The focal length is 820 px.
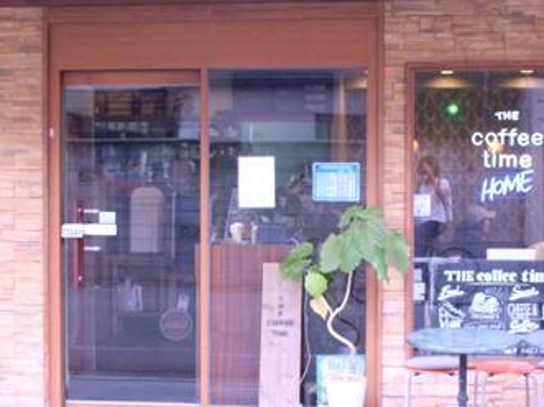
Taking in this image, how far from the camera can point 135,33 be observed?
20.0 ft

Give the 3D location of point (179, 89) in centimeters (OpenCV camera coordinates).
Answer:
(-68, -85, 616)

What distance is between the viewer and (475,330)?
5.35 m

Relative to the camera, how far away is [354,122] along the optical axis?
235 inches

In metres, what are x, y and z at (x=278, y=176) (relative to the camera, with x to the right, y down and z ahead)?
(0.05, -0.20, 6.04)

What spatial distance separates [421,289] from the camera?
589 centimetres

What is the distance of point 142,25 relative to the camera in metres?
6.09

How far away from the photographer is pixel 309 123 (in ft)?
19.7

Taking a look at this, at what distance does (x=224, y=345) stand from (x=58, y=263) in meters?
1.38

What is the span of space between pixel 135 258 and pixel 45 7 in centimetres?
198

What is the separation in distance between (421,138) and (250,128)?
1246 millimetres

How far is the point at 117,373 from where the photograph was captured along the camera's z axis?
6.32 metres

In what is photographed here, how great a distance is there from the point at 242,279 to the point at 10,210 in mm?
1790

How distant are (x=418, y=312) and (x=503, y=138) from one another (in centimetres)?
139

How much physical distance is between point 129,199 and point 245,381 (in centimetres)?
162

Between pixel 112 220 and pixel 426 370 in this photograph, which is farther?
pixel 112 220

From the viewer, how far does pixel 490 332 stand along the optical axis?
5297 mm

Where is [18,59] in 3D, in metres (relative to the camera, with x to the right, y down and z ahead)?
(-1.87, -1.07, 6.17)

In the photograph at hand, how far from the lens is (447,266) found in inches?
232
